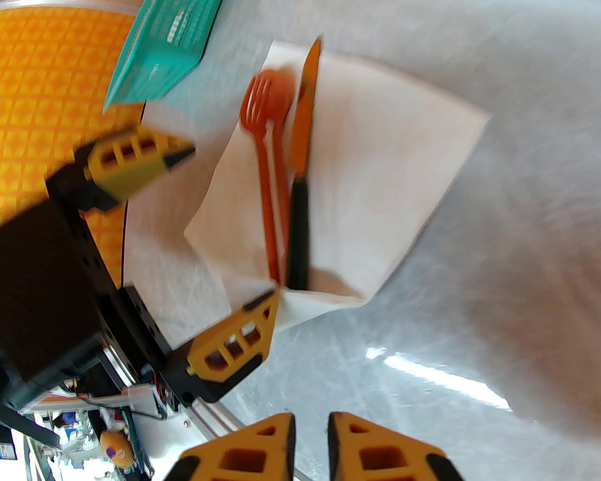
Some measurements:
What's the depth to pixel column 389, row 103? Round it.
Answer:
Roughly 0.15 meters from the viewpoint.
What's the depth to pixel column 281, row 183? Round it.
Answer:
Roughly 0.20 meters from the viewpoint.
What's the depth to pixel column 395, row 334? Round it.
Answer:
Roughly 0.15 meters from the viewpoint.
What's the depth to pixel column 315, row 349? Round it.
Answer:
Roughly 0.19 meters from the viewpoint.
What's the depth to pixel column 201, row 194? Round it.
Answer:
Roughly 0.30 meters from the viewpoint.
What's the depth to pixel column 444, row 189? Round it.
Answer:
Roughly 0.13 meters from the viewpoint.
